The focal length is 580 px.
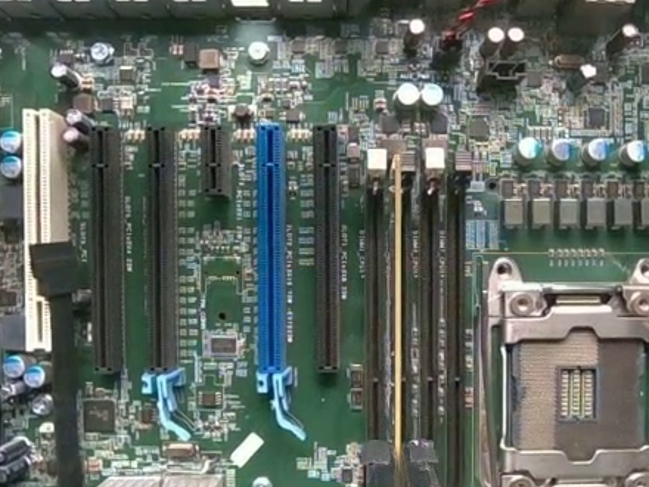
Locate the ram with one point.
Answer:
(400,300)

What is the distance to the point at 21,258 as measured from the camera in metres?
0.226

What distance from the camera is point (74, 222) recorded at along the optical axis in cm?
22.6

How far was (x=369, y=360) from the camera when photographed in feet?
0.709

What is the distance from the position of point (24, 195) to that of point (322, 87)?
0.116 meters

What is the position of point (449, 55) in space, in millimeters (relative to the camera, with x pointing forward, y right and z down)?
(211, 45, -68)

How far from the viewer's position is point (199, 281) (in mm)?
223

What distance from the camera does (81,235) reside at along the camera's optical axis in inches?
8.88

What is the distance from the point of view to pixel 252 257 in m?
0.222

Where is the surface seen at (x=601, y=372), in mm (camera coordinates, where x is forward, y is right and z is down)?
(211, 105, 49)

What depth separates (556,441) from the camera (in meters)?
0.209

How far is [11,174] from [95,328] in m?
0.063

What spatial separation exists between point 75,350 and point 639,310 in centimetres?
20.9

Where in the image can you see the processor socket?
[578,375]

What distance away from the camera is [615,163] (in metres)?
0.216

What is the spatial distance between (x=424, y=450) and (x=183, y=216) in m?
0.127
